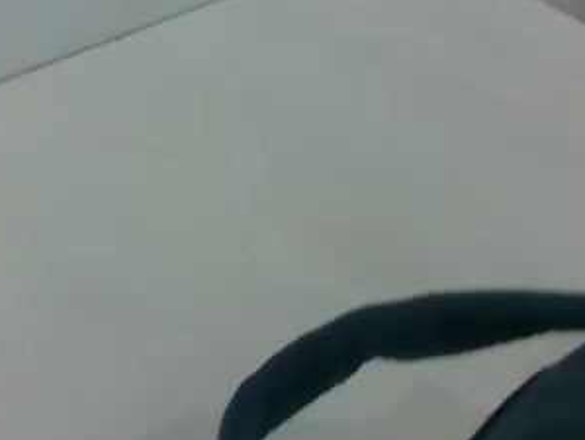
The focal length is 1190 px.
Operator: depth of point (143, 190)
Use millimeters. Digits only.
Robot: 539
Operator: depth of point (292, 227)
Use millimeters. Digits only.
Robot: 562
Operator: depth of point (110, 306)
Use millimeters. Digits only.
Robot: 472
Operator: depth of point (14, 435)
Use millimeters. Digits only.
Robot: 403
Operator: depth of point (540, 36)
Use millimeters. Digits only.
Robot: 845
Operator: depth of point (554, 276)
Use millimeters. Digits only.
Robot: 611
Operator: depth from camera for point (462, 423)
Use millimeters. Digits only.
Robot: 497
